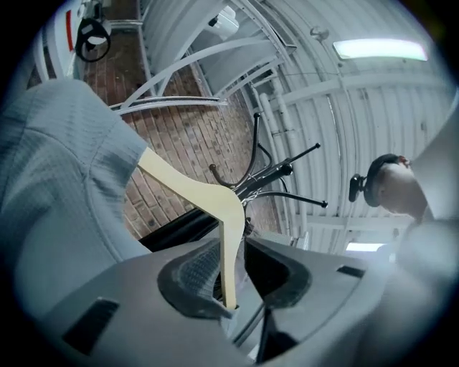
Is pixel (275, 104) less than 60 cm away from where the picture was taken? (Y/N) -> N
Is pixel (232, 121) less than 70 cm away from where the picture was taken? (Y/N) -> N
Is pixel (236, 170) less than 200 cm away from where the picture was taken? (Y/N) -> Y
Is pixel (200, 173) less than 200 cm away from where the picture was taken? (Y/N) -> Y
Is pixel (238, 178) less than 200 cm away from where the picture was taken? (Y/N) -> Y
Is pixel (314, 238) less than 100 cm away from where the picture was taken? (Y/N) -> N
